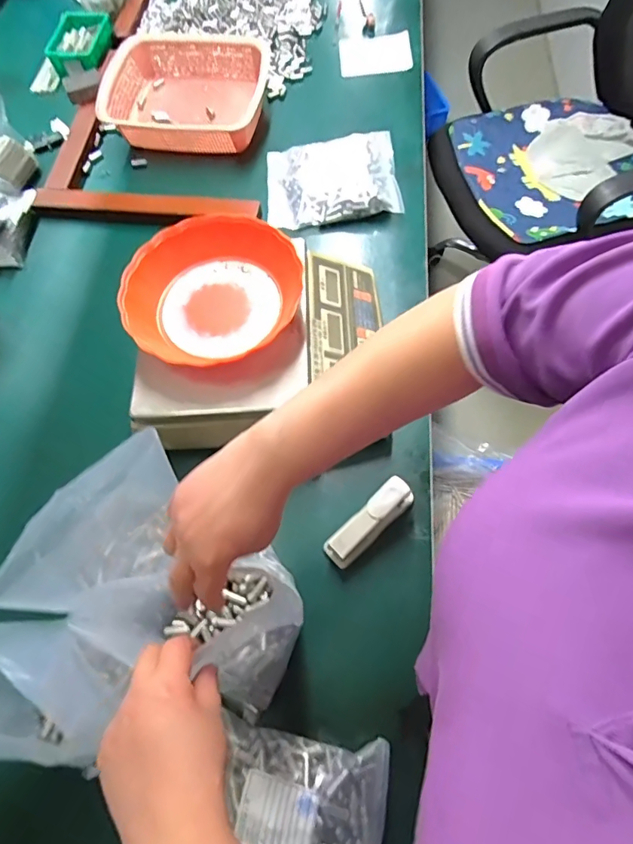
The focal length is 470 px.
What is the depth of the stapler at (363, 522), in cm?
54.9
